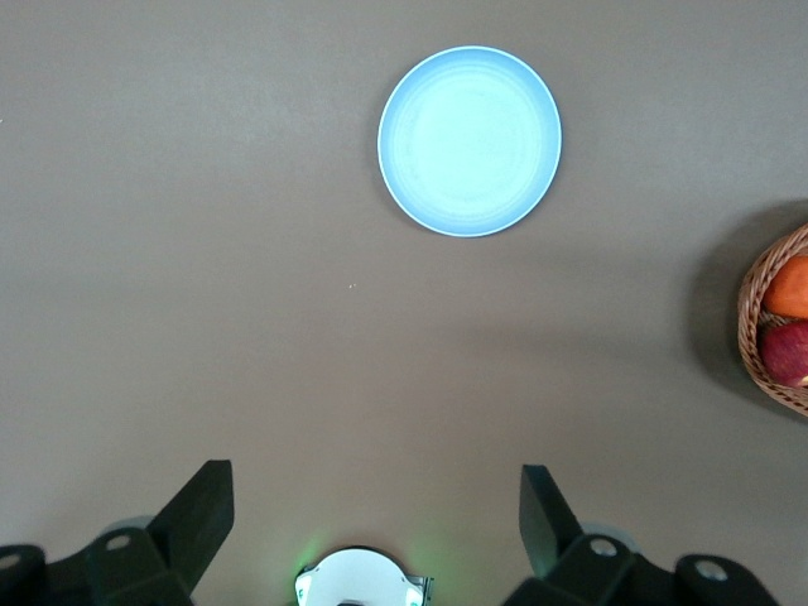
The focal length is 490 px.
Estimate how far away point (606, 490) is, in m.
0.66
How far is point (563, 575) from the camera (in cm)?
9.4
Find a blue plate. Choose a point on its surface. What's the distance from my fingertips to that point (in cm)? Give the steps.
Where the fingertips would meet: pixel (377, 493), depth ≈ 16.4 cm
Blue plate: pixel (471, 140), depth ≈ 54.7 cm
Forward = object depth - fingertip depth = 54.7 - 16.4 = 38.3 cm
Right of the fingertips ≈ 8.1 cm
Down from the fingertips ≈ -25.0 cm
Total distance = sqrt(forward^2 + right^2 + down^2) = sqrt(38.3^2 + 8.1^2 + (-25.0)^2) = 46.4 cm
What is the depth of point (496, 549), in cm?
69.9
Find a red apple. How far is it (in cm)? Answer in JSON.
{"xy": [785, 354], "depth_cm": 51.0}
